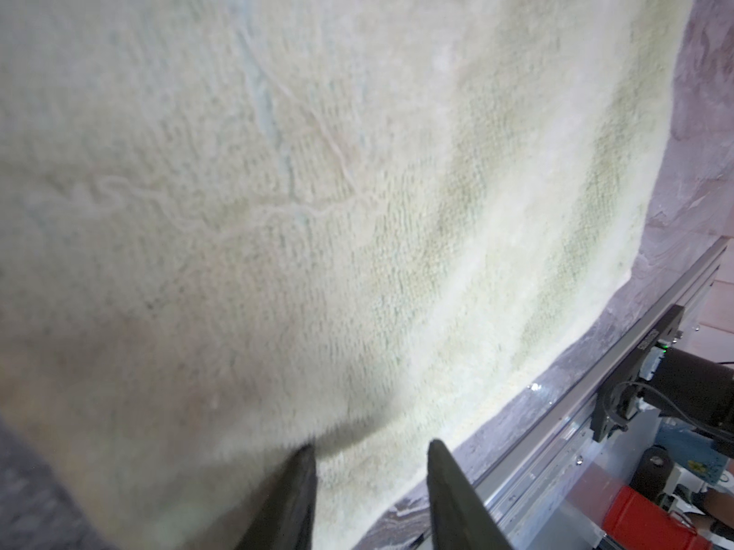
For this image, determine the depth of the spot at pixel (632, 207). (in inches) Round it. That's 7 in.
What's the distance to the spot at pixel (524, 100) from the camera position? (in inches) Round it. Roughly 4 in.
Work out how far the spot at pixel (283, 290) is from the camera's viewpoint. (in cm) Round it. 8 cm, roughly.
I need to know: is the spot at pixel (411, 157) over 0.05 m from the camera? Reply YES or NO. YES.
